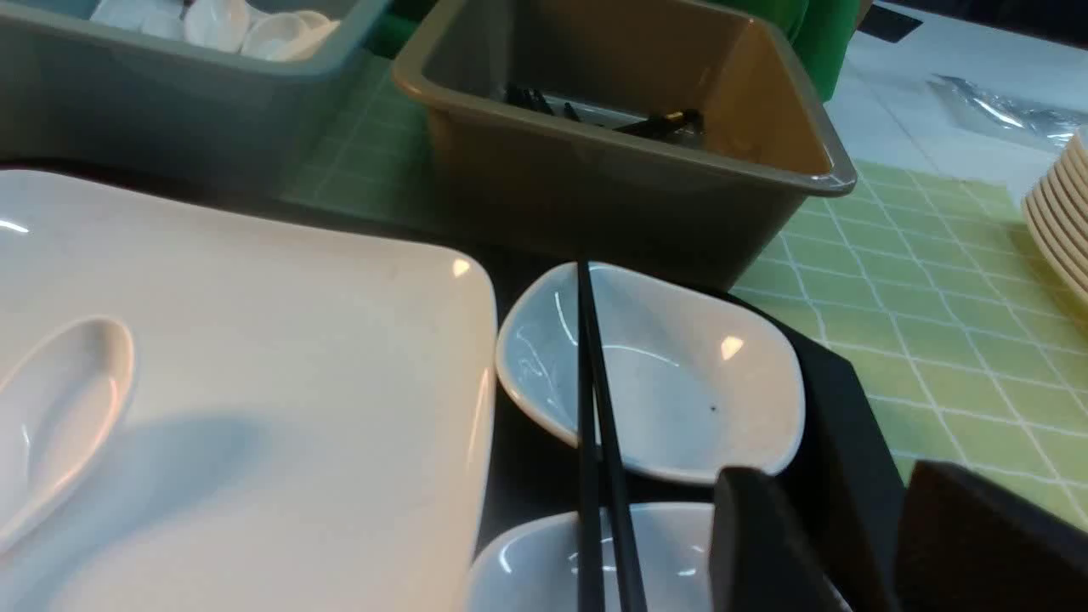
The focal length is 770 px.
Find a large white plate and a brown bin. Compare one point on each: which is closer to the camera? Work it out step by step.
Large white plate: pixel (281, 495), depth ≈ 26.8 cm
Brown bin: pixel (564, 188), depth ≈ 37.9 cm
Depths: 26.8 < 37.9
Answer: large white plate
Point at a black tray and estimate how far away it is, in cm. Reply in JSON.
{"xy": [840, 481], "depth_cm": 28.1}
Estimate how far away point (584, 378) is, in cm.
31.7
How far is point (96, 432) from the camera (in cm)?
27.4
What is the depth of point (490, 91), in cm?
55.4
